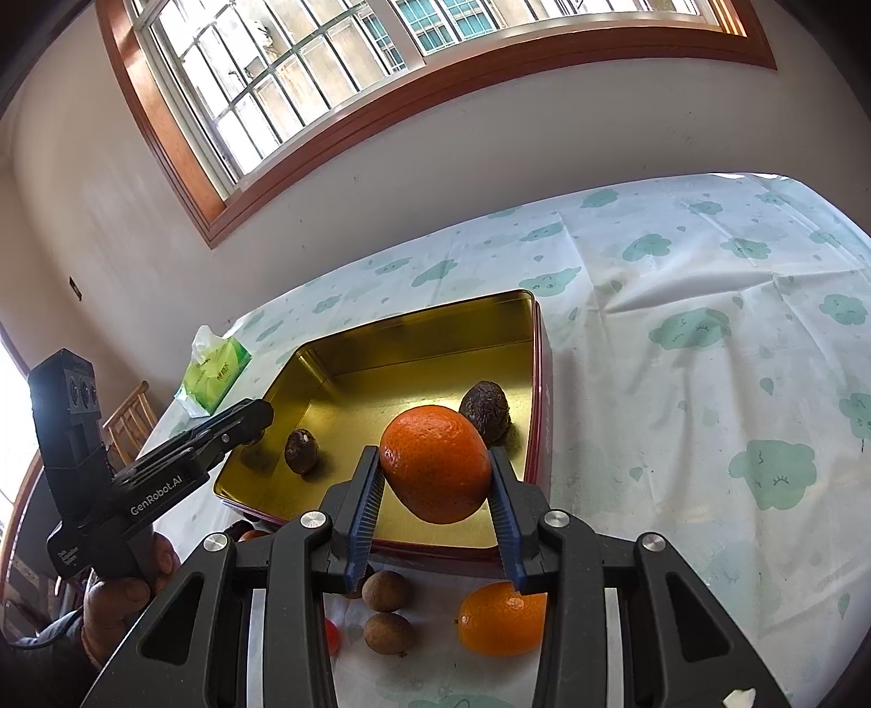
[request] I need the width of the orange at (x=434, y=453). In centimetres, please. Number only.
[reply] 3.3
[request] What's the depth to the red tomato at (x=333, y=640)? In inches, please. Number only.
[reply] 5.4
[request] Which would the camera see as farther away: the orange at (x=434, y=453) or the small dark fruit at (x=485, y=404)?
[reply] small dark fruit
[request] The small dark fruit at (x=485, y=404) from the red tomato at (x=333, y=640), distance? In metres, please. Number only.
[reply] 0.167
